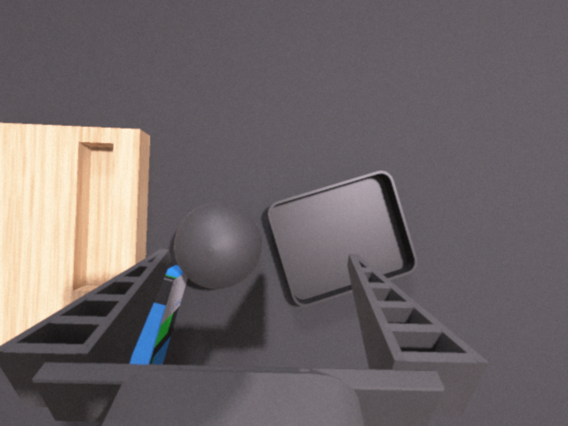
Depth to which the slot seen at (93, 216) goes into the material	1.8 cm
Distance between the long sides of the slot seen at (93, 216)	2.7 cm
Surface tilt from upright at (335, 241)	90 deg
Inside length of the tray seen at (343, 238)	10.7 cm
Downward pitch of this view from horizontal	87 deg
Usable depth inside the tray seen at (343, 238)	1.5 cm
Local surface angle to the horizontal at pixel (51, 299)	0 deg
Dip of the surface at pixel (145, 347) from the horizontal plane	0 deg
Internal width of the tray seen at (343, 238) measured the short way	8.8 cm
